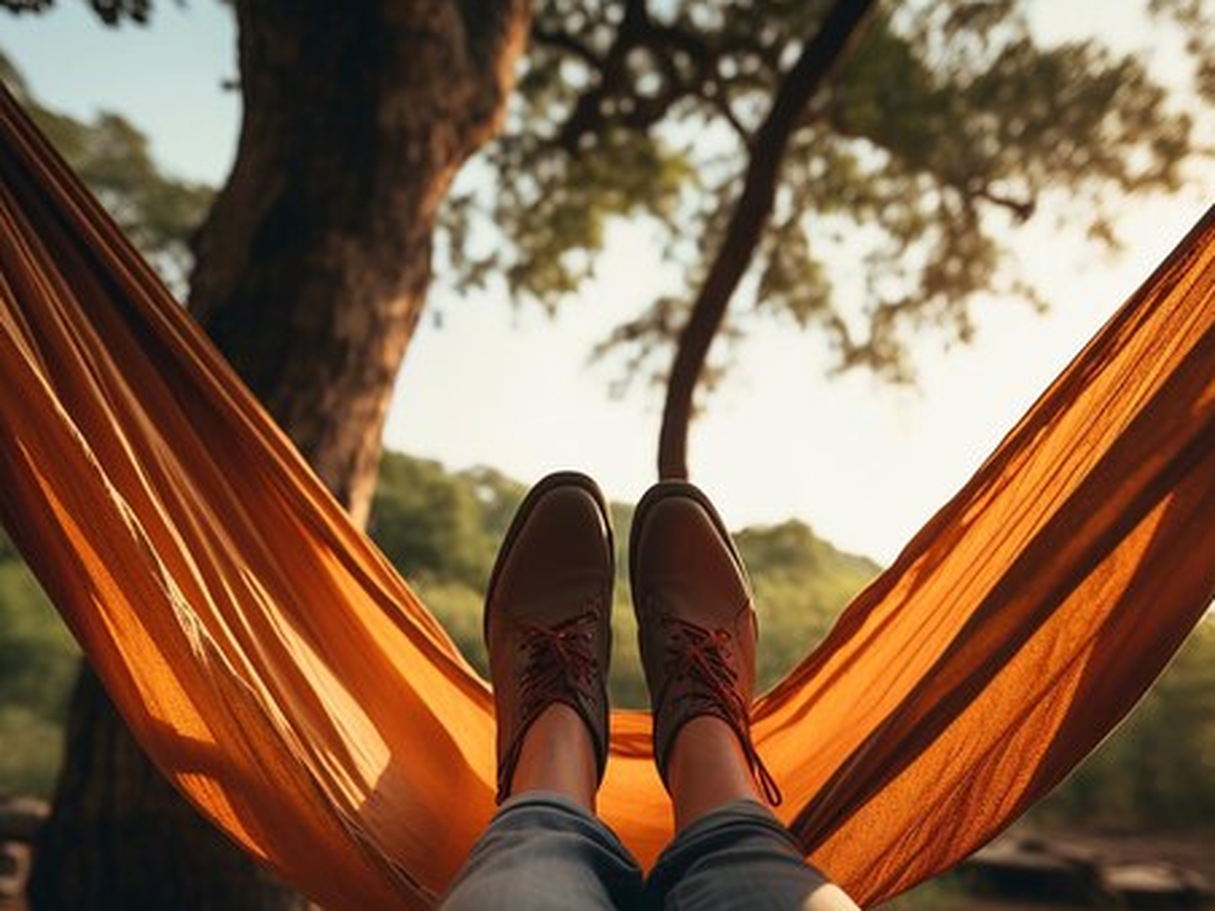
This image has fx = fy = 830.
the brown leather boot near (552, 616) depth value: 61.6 cm
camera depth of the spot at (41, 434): 43.1 cm
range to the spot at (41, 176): 49.1 cm
